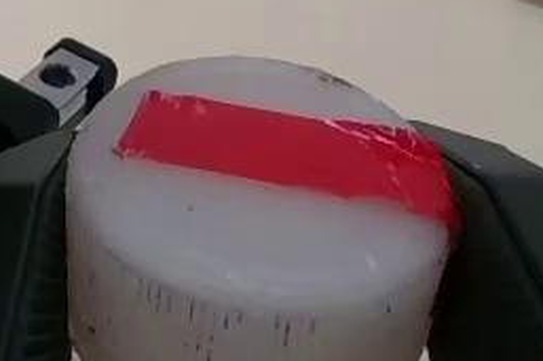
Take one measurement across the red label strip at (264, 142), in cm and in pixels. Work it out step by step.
True size ≈ 3.2 cm
Opposite edges: (137, 115), (448, 183)
Apparent size = √((448 − 137)² + (183 − 115)²) = 318 px
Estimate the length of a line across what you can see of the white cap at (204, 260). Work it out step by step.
True size ≈ 3.5 cm
Opposite edges: (70, 260), (444, 260)
Apparent size = 444 − 70 = 374 px
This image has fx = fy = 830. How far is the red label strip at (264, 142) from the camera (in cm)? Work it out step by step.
Depth = focal length × true size ÷ apparent size = 830 × 3.2 ÷ 318 = 8.4 cm
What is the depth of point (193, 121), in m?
0.086
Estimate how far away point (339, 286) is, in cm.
7.1
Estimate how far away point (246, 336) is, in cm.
7.2
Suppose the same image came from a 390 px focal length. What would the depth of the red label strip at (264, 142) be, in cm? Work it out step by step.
Depth = focal length × true size ÷ apparent size = 390 × 3.2 ÷ 318 = 3.9 cm
